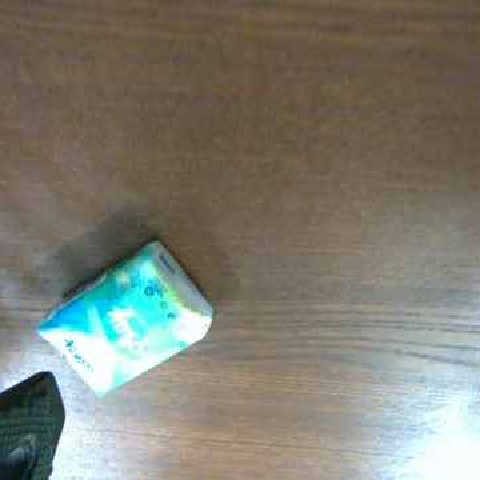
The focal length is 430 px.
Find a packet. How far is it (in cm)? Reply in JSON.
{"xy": [135, 318], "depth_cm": 21.3}
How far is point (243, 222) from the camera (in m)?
0.22
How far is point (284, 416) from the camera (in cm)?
26.3
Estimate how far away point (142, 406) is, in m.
0.27
